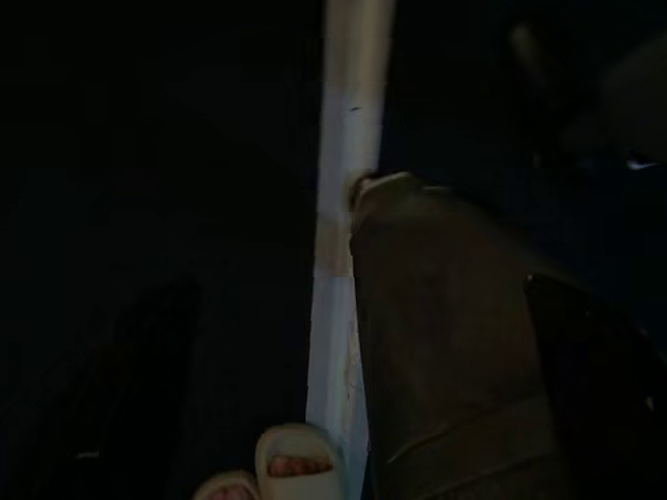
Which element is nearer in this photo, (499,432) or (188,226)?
(499,432)

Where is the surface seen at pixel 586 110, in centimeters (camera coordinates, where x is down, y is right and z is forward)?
(-12.8, 23.2, 50.7)

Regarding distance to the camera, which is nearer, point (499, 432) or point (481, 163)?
point (499, 432)

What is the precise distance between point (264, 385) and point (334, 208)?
0.666 feet

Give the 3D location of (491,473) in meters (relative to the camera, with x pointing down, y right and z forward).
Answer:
(0.040, 0.028, 0.102)

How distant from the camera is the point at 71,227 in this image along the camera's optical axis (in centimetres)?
55.3

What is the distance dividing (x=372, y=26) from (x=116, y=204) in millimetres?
305

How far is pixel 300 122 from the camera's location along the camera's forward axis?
543 millimetres

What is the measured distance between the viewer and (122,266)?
0.563m

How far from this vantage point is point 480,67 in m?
0.544

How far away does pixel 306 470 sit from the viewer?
57.9 centimetres

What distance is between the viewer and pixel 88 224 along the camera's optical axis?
55.3 cm

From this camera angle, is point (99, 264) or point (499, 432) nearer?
point (499, 432)

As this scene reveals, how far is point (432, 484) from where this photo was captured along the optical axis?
108 mm

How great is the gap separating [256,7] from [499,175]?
11.39 inches

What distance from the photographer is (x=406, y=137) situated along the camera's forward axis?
0.552 m

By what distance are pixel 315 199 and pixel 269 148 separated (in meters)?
0.067

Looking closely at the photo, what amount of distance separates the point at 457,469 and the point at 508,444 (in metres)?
0.011

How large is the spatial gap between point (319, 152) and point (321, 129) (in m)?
0.023

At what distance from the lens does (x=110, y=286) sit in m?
0.566

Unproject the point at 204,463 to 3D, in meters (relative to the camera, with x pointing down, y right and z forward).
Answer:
(0.233, -0.140, 0.612)
